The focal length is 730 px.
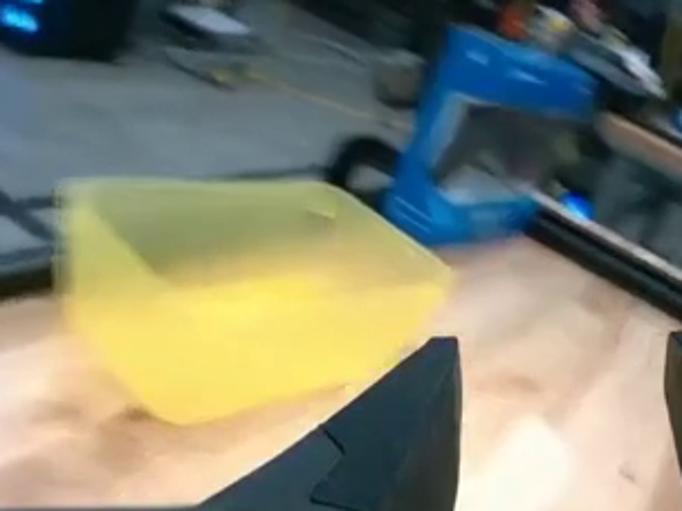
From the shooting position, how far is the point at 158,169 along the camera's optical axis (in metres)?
2.668

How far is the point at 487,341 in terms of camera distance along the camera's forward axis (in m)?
0.524

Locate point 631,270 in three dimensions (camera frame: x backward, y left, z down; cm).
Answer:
(-73.7, -31.0, 1.6)

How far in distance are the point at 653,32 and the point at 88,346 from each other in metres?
4.045

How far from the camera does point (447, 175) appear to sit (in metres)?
0.645

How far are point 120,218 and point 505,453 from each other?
0.793 ft

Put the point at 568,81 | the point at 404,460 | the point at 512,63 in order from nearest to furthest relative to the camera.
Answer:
the point at 404,460, the point at 512,63, the point at 568,81

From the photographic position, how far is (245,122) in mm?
3411

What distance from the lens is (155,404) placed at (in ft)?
1.159

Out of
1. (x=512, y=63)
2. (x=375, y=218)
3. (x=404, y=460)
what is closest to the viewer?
(x=404, y=460)

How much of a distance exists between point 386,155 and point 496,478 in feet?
1.310

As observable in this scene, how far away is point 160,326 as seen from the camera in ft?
1.090

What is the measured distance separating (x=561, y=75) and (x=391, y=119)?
3.669m

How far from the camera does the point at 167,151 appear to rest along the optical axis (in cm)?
284.0

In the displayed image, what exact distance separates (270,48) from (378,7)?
0.806 metres

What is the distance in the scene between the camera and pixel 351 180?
29.01 inches

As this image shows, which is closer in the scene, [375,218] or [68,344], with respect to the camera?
[68,344]

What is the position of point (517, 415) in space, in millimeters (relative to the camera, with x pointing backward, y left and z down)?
(-447, -111, 101)

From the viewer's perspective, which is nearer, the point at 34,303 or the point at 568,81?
the point at 34,303

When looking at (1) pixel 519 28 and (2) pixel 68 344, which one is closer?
(2) pixel 68 344

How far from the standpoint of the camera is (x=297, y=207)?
17.85 inches

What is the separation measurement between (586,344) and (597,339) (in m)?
0.022

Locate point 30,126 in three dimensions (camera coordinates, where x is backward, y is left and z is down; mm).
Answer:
(-2650, 999, -429)
